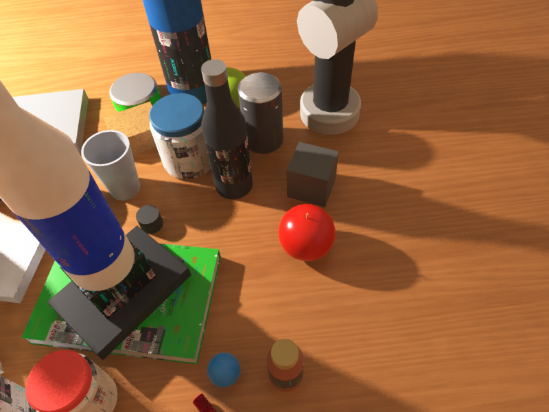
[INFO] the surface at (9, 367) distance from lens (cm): 60.4
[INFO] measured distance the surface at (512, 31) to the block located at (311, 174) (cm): 59.0
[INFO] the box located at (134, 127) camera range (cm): 77.8
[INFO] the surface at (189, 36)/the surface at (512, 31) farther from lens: surface at (512, 31)
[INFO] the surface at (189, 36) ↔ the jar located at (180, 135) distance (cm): 17.8
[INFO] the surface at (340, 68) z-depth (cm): 71.9
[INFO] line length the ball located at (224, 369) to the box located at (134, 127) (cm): 42.7
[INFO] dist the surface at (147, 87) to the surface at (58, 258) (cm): 44.8
